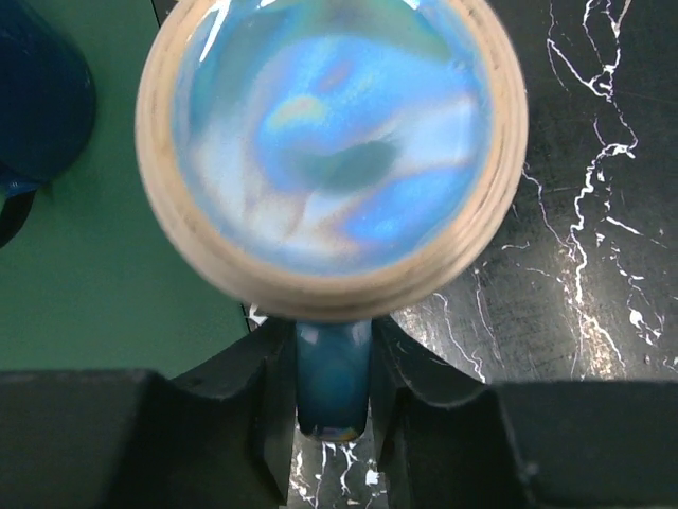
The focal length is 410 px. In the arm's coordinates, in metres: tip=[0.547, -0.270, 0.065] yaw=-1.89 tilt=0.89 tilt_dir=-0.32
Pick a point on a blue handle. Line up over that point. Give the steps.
Blue handle: pixel (334, 371)
Spot straight below the gripper: (335, 311)
Error right in the picture ≈ 0.000 m
Error up in the picture ≈ -0.010 m
Picture right, in the arm's axes = (cos(yaw), sin(yaw)) = (cos(-1.89), sin(-1.89)) = (-0.314, -0.949)
Picture up, in the arm's axes = (-sin(yaw), cos(yaw)) = (0.949, -0.314)
Move = error right × picture right + error up × picture up = 0.000 × (-0.314, -0.949) + (-0.010) × (0.949, -0.314) = (-0.009, 0.003) m
Goal = tip + move = (0.547, -0.270) + (-0.009, 0.003) = (0.538, -0.267) m
Length of the move = √((-0.009)² + 0.003²) = 0.009 m
Already lined up (within 0.02 m)? 0.009 < 0.02, so yes
